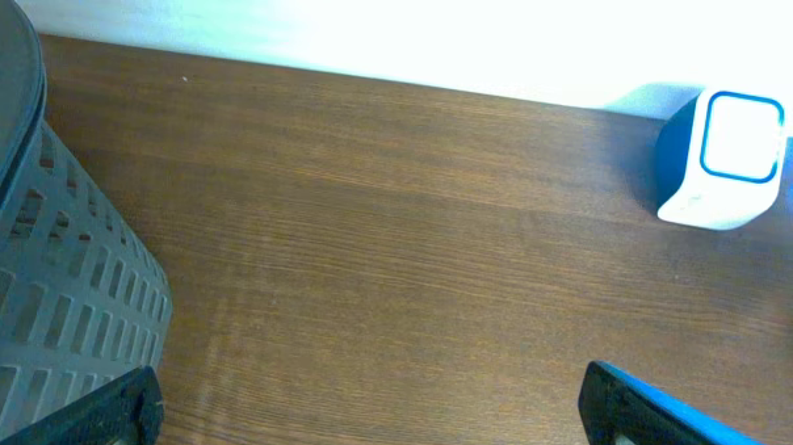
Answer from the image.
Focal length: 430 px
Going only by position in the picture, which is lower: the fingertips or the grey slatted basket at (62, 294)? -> The fingertips.
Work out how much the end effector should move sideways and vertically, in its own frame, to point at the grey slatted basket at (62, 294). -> 16.2 cm left; 5.2 cm down.
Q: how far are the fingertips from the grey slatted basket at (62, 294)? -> 20.5 cm.
